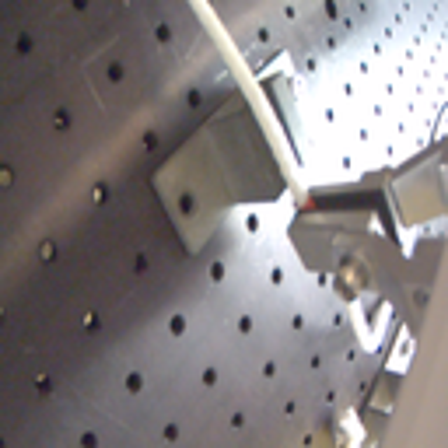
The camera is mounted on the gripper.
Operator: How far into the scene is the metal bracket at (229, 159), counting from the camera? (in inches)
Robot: 5.6
